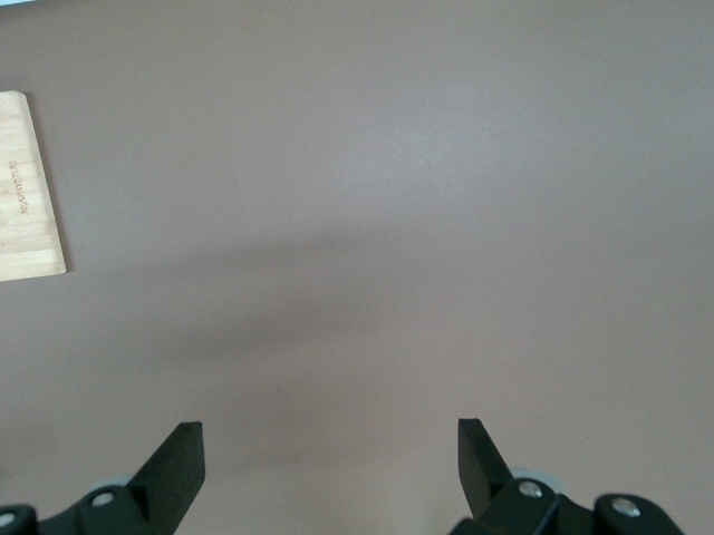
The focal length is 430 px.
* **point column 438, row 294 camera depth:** 60 cm.
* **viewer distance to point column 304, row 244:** 59 cm.
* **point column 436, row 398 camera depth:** 63 cm.
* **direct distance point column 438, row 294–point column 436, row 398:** 15 cm.
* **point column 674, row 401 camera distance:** 63 cm.
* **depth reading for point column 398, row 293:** 60 cm.
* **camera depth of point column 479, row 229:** 59 cm.
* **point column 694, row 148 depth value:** 57 cm.
